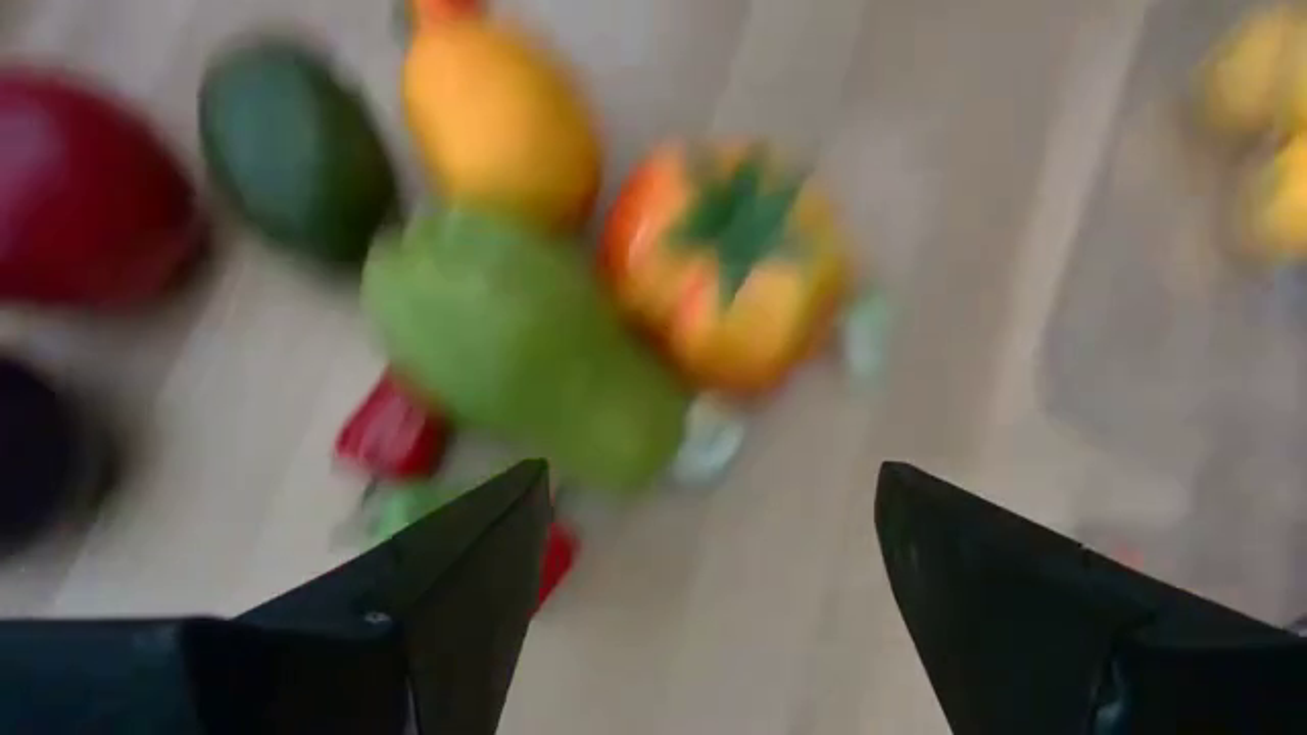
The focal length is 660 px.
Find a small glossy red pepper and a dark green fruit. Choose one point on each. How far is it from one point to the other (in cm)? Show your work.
Small glossy red pepper: pixel (393, 439), depth ≈ 20.4 cm
Dark green fruit: pixel (301, 172), depth ≈ 19.2 cm
Gap in the image plane ≈ 8.2 cm
Depth gap = 20.4 - 19.2 = 1.2 cm
Distance = sqrt(gap in the image plane^2 + depth gap^2) = sqrt(8.2^2 + 1.2^2) = 8.3 cm
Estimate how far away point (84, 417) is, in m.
0.211
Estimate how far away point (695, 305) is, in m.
0.190
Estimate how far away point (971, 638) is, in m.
0.080
